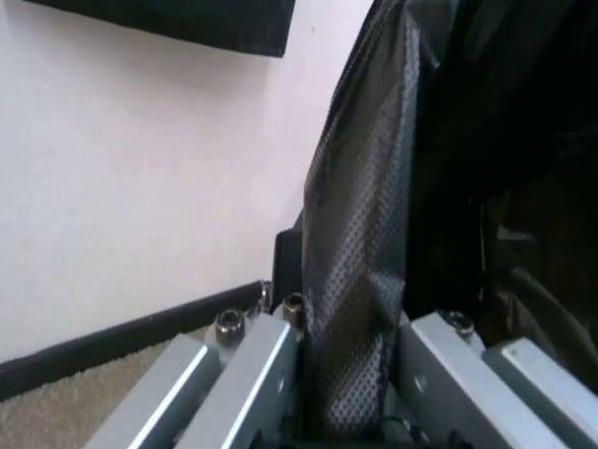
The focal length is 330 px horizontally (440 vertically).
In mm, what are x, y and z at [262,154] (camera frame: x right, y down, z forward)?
(-64, -90, 562)

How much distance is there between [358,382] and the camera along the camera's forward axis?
0.08m

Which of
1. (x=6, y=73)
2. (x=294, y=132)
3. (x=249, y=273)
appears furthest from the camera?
(x=249, y=273)

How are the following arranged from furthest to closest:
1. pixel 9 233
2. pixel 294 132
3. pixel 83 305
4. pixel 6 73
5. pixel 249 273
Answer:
pixel 249 273
pixel 294 132
pixel 83 305
pixel 9 233
pixel 6 73

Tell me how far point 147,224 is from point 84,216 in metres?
0.09

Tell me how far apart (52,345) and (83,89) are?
0.29 metres

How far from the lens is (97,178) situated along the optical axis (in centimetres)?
40.9

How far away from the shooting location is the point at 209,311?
2.104ft

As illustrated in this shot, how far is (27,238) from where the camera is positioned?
0.39m

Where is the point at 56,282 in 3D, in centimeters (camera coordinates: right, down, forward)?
(-32.7, 5.8, 43.1)

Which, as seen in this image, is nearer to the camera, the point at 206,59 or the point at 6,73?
the point at 6,73

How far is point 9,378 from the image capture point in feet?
1.43

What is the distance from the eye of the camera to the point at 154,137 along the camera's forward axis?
17.09 inches

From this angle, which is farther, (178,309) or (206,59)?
(178,309)

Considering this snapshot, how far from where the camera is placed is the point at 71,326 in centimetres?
47.3

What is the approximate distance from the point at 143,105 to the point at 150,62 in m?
0.04

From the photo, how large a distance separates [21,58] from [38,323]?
0.893 feet

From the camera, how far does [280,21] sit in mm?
429

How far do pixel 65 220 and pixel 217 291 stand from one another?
29.4cm

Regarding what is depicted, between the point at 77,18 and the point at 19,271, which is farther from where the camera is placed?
the point at 19,271

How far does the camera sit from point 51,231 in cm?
39.9

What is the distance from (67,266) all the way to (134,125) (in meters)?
0.17

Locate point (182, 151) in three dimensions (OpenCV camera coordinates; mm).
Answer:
(-168, -79, 470)
